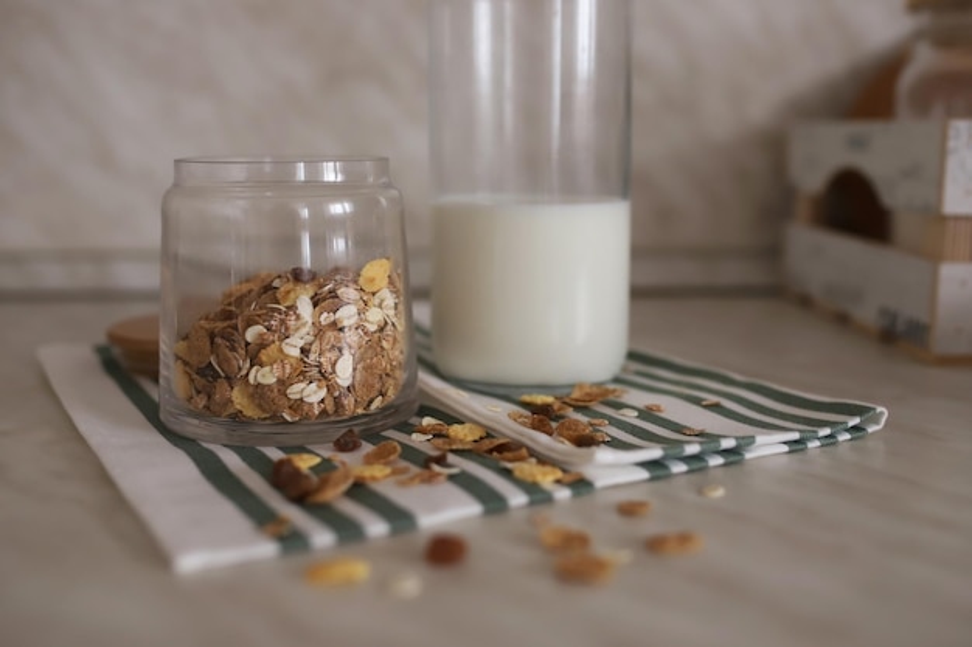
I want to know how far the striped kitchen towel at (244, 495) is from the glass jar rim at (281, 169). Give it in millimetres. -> Roughly 154mm.
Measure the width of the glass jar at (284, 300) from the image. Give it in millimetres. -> Roughly 105mm.
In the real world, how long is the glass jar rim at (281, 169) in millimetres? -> Roughly 91mm.
